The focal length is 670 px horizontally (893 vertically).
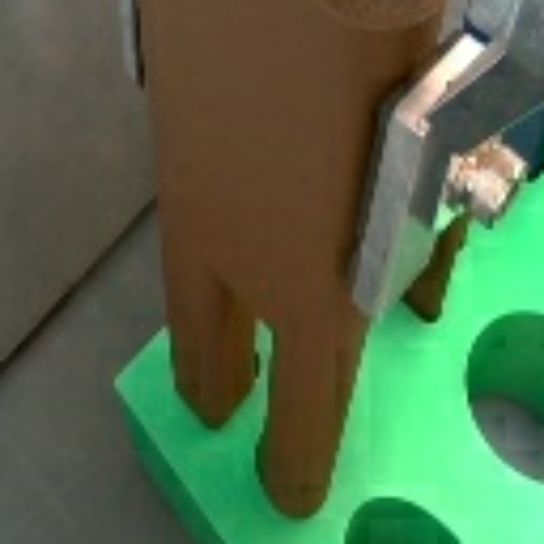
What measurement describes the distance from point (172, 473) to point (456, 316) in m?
0.12

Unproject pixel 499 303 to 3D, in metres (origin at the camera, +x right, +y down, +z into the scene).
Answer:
(0.086, 0.009, 0.261)

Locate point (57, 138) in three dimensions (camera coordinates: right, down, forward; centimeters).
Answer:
(-10.4, -4.8, 31.5)

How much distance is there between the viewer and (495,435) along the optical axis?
0.29 m

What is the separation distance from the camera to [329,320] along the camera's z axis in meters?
0.16

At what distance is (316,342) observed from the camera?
0.533 feet

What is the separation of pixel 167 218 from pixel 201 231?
0.01 meters

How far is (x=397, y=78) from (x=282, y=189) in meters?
0.04

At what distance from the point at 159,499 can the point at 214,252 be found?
13.2 cm

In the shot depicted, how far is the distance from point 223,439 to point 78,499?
0.271 ft

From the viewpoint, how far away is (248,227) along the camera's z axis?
0.519 ft

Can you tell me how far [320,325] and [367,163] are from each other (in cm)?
4.1

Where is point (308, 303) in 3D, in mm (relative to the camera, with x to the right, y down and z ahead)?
(8, 6, 156)

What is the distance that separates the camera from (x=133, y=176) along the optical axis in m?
0.34

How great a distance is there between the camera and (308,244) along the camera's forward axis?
14.4 centimetres

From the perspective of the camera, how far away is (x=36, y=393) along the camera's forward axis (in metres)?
0.30

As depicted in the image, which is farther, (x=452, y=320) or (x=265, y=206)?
(x=452, y=320)

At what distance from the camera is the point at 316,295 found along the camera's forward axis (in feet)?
0.50

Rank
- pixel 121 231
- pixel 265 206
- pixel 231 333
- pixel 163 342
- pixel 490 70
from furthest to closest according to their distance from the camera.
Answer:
1. pixel 121 231
2. pixel 163 342
3. pixel 231 333
4. pixel 265 206
5. pixel 490 70

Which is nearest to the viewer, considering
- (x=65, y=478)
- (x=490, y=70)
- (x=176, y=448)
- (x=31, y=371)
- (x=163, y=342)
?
(x=490, y=70)

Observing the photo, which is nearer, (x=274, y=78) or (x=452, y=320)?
(x=274, y=78)

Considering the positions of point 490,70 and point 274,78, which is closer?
point 490,70

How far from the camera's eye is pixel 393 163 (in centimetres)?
11.6
